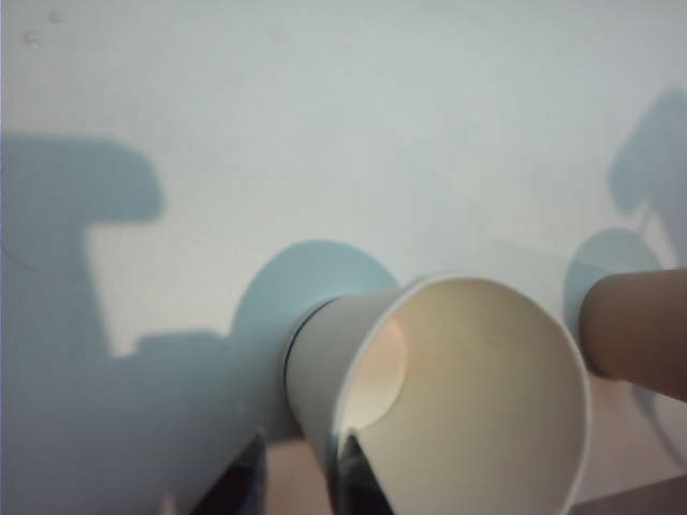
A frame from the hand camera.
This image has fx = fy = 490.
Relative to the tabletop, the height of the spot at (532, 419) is 7.3 cm.
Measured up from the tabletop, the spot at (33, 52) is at 0.0 cm.
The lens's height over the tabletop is 18.2 cm.
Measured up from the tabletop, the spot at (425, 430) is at 3.1 cm.
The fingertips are 9.1 cm off the tabletop.
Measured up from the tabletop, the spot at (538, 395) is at 7.4 cm.
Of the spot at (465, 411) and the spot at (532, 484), the spot at (532, 484) is higher.
